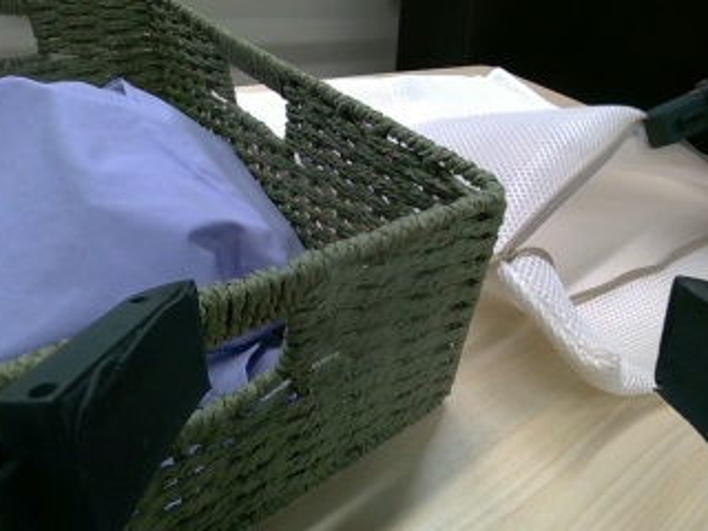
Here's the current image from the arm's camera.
Query: depth of the surface at (284,293)
Result: 125 millimetres
Query: Quick one: depth of the surface at (155,91)?
Result: 433 millimetres
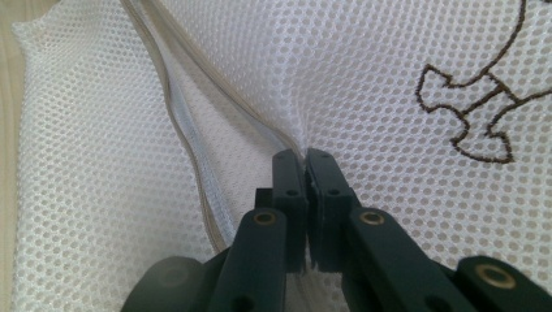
Query: depth of the surface at (151,255)
Result: 100 millimetres
Query: Quick one: depth of the surface at (470,76)?
Result: 105 millimetres
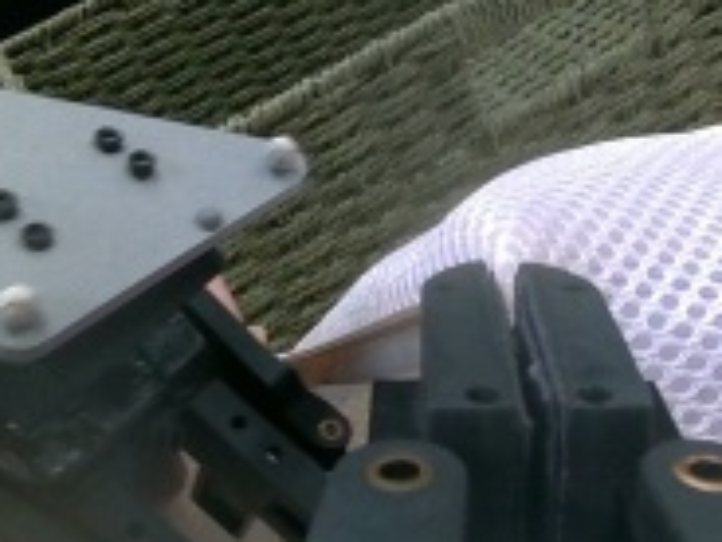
Query: depth of the surface at (88,280)
Result: 128 millimetres
Query: Quick one: depth of the surface at (417,135)?
Result: 310 millimetres
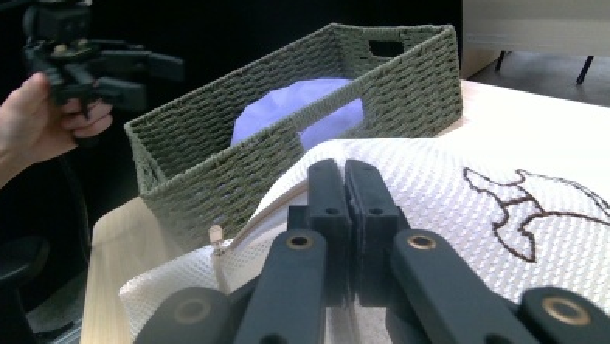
Query: depth of the surface at (76,101)
Result: 341 millimetres
Query: Quick one: depth of the surface at (109,101)?
Result: 300 millimetres
